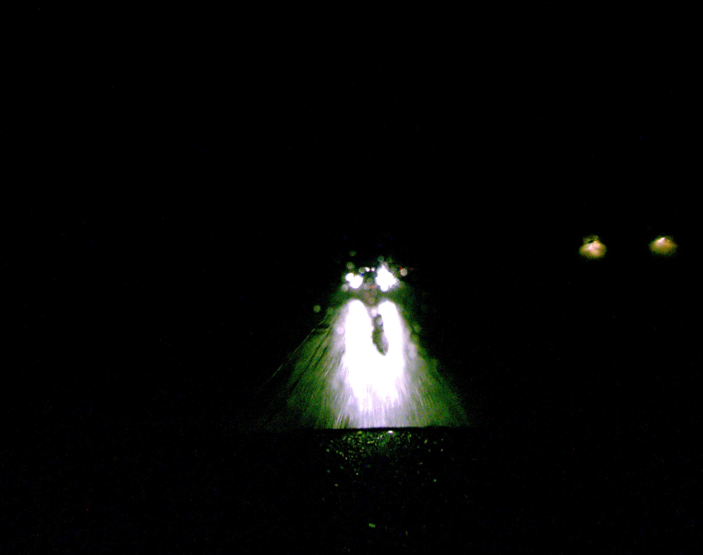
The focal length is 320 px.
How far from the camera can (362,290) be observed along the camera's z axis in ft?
51.9

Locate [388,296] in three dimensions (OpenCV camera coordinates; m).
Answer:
(1.98, 0.99, 16.92)

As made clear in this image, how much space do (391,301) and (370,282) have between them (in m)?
2.58

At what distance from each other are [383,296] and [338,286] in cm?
876

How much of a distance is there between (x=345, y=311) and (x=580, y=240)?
7377cm

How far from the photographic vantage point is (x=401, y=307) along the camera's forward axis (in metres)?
12.4

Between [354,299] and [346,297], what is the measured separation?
3.76 ft

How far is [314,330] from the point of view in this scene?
28.6 ft

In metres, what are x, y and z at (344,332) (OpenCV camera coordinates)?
(-0.17, 1.41, 8.24)

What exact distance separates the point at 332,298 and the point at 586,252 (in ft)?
234

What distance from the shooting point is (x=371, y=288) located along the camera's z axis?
51.4 ft

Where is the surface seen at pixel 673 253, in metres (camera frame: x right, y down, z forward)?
(68.98, -5.15, 64.22)

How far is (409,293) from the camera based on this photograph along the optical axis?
18170 millimetres

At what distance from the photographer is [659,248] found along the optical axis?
6445 cm

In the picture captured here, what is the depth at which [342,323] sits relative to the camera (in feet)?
31.0

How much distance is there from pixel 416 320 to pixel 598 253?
76.2m

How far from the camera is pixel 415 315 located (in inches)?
407

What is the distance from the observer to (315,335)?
7966 millimetres
